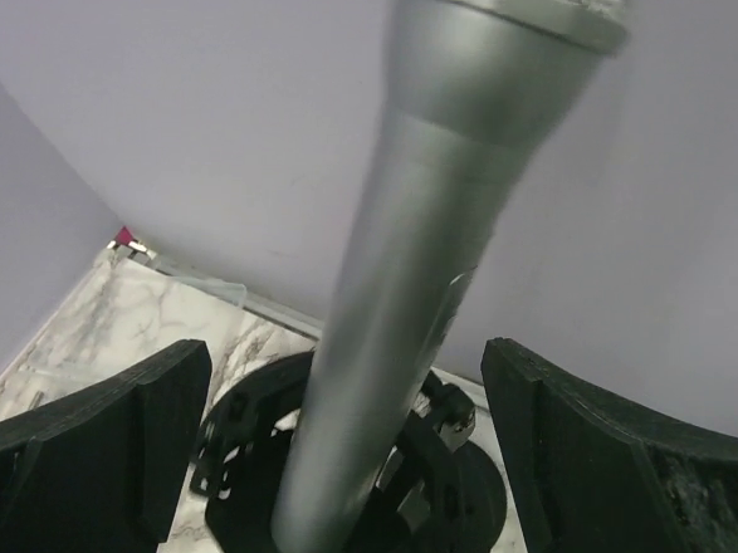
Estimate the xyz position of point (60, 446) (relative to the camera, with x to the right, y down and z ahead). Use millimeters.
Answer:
(-49, 27, 76)

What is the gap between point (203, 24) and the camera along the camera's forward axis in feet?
0.94

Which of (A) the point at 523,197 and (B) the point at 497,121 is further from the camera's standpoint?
(A) the point at 523,197

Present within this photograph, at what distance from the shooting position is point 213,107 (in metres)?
0.35

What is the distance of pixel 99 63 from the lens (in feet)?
1.18

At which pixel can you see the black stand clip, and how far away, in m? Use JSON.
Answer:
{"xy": [457, 505], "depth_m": 0.160}

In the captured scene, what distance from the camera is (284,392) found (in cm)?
17.7

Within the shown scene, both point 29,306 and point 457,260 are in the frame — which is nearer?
point 457,260

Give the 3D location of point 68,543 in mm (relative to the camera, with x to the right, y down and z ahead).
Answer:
(-48, 43, 77)

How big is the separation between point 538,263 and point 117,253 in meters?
0.51

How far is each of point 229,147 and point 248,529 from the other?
28.5 cm

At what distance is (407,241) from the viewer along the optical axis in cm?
10.9

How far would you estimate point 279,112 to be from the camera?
318 millimetres

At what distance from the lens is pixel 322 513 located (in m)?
0.15

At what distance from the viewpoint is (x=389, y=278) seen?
0.373 feet

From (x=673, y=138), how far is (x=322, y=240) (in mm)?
275

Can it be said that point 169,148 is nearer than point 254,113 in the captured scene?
No

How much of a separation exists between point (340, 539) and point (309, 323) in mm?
390
